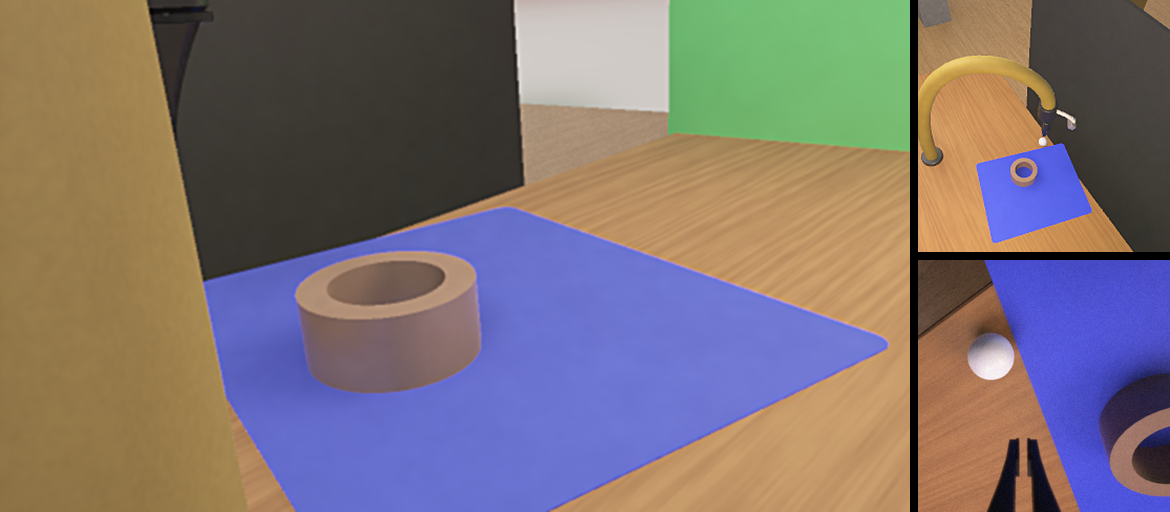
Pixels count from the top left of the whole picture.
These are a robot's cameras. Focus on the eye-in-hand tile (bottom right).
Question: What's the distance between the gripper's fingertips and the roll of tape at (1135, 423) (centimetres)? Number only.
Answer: 12.2

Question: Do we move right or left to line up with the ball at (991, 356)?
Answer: left

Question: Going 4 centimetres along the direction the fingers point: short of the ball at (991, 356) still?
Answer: Yes.

